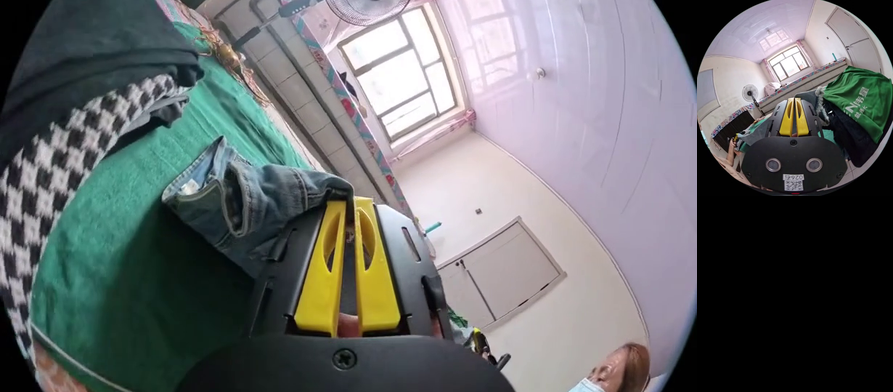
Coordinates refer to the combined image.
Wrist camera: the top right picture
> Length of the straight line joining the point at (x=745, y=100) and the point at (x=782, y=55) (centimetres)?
~355.1 cm
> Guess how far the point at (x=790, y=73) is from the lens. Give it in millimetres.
~3588 mm
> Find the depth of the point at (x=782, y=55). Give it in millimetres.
~3164 mm
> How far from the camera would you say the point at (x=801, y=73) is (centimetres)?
~343.1 cm
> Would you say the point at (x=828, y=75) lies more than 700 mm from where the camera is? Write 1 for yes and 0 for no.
1
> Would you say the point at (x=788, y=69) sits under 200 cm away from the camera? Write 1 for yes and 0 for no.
0
